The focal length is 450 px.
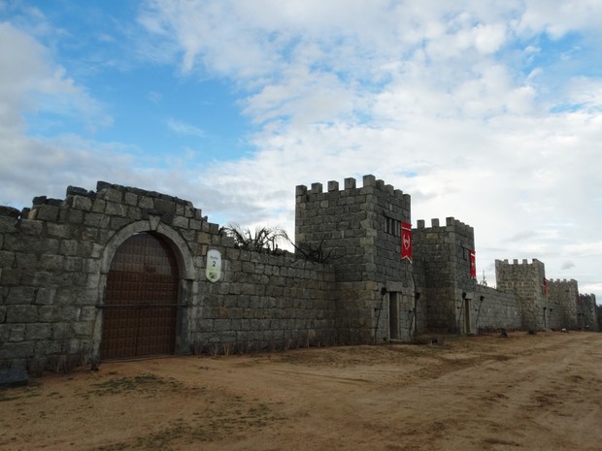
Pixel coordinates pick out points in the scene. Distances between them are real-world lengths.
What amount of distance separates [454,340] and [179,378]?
13107 mm

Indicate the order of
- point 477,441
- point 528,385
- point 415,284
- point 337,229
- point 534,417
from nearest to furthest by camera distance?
point 477,441
point 534,417
point 528,385
point 337,229
point 415,284

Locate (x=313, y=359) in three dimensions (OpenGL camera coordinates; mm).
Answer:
(288, -3182, -10664)

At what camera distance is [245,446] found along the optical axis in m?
4.27

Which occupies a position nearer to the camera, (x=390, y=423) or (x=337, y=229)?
(x=390, y=423)

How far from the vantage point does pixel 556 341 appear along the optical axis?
2172cm

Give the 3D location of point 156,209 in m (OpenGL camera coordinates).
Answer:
(-3.14, 0.36, -9.77)

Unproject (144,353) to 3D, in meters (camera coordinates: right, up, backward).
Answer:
(-3.35, -2.74, -9.59)

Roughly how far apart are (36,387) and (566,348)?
1778 centimetres

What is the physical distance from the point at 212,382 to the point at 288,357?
3.83 metres

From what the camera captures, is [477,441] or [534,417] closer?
[477,441]

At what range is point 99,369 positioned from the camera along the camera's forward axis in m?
7.93

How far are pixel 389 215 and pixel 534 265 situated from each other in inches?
975

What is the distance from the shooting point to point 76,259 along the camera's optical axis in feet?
27.0

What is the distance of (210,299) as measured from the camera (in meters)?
10.8

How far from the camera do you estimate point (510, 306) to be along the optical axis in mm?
31484

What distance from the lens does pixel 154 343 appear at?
9.83 m

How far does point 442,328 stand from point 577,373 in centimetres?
1220

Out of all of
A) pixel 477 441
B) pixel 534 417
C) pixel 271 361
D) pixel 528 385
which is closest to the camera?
pixel 477 441

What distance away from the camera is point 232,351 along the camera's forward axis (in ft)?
36.4

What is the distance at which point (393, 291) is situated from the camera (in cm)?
1603

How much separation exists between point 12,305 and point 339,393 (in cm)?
550

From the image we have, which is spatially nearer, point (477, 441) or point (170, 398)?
point (477, 441)
